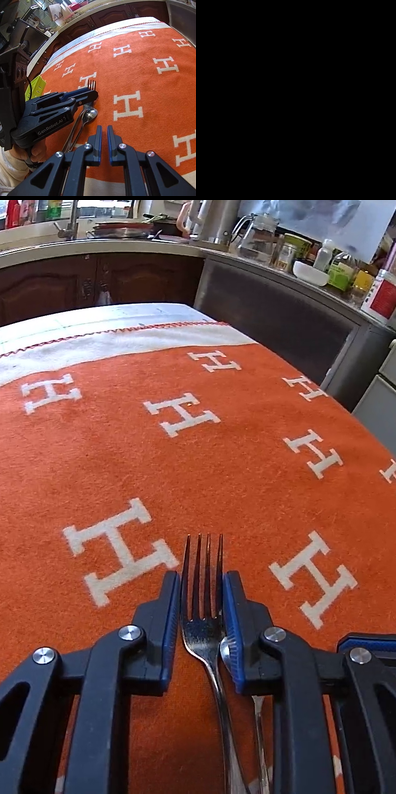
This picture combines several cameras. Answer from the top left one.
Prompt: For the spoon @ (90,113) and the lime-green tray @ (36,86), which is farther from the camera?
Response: lime-green tray

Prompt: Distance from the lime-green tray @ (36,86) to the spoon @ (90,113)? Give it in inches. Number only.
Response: 10.3

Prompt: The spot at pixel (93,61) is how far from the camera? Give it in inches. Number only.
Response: 9.2

